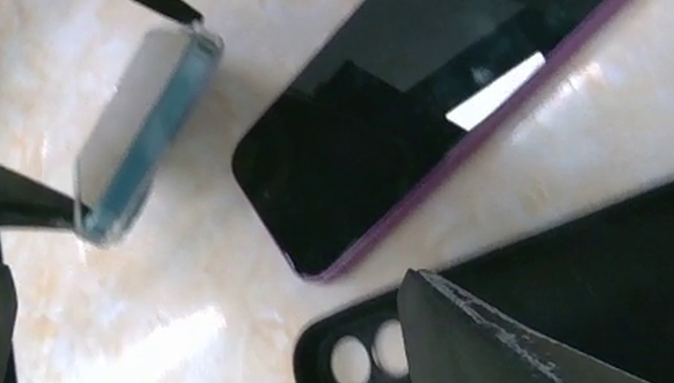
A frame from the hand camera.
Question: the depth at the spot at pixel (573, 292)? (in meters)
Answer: 0.200

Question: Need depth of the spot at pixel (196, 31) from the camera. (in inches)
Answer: 8.0

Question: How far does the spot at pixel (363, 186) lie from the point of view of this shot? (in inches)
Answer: 9.5

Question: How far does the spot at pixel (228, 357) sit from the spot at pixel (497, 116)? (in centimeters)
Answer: 13.4

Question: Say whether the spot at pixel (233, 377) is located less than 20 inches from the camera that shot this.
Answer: yes

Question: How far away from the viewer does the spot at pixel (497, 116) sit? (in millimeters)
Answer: 223

